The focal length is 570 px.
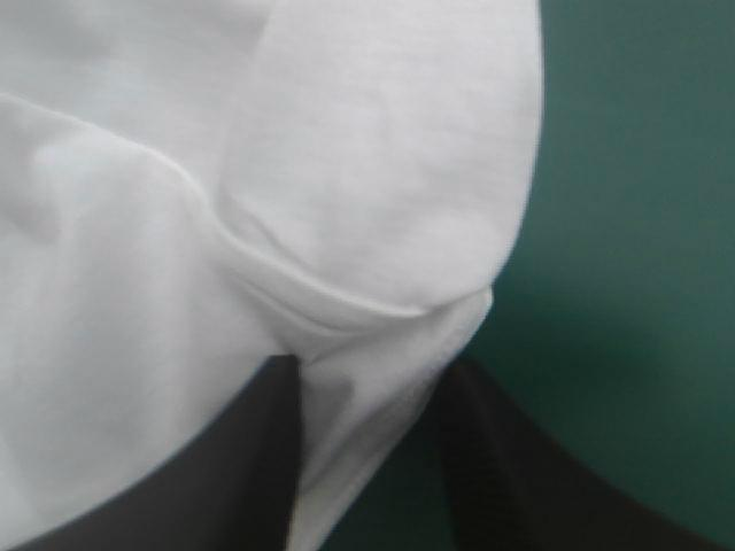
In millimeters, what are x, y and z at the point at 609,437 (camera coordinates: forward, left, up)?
(121, -51, -40)

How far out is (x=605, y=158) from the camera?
0.366 ft

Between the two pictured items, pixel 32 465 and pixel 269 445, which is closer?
pixel 269 445

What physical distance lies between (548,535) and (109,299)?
96 millimetres

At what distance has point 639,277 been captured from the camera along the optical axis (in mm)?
115

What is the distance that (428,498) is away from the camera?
0.418ft

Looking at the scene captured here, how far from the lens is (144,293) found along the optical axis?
11.9 centimetres

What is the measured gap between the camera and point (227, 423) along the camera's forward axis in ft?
0.295

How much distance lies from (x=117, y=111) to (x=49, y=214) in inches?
1.03

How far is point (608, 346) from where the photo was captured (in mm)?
118

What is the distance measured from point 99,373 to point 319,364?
0.154 feet

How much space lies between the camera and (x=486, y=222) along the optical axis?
0.116 m

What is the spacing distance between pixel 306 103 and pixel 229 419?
6.4 centimetres

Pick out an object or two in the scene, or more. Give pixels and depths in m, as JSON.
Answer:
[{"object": "T-shirt", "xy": [345, 207], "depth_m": 0.113}]

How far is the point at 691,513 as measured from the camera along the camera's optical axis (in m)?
0.122

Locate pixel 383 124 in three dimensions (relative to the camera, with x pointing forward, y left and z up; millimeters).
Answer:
(115, -3, 25)
